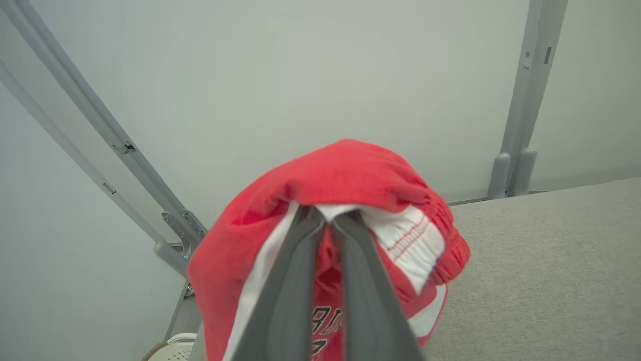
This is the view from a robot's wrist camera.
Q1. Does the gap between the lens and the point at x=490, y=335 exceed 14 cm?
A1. Yes.

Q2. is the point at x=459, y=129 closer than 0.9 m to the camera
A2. Yes.

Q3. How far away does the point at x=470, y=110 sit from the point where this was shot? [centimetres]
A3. 58.2 cm.

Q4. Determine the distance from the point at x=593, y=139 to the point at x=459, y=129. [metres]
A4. 0.373 m.

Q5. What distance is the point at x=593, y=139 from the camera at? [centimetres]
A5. 61.3 cm.

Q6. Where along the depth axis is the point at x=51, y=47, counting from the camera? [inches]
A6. 19.5 in.

